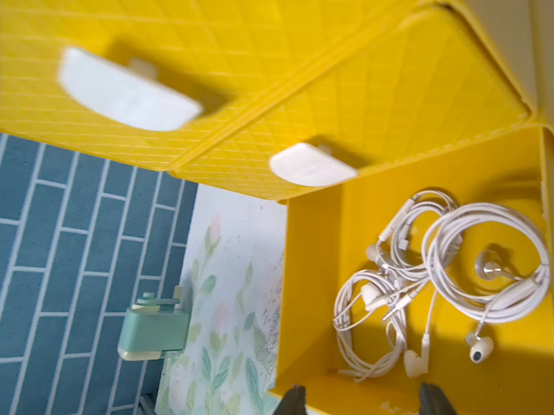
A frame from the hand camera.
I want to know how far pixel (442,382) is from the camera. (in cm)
Somewhere near 19.1 cm.

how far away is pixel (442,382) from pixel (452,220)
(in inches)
Close to 3.8 in.

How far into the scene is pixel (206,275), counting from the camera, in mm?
541 mm or so.

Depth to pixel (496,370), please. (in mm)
I'd say 164 mm.

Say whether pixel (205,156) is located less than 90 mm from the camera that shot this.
no

